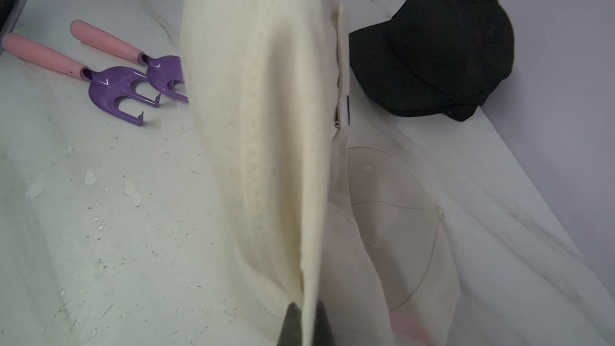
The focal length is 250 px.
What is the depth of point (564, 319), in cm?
28.8
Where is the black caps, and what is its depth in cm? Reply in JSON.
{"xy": [443, 43], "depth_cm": 34.2}
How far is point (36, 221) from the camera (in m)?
0.245
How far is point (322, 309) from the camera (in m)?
0.086
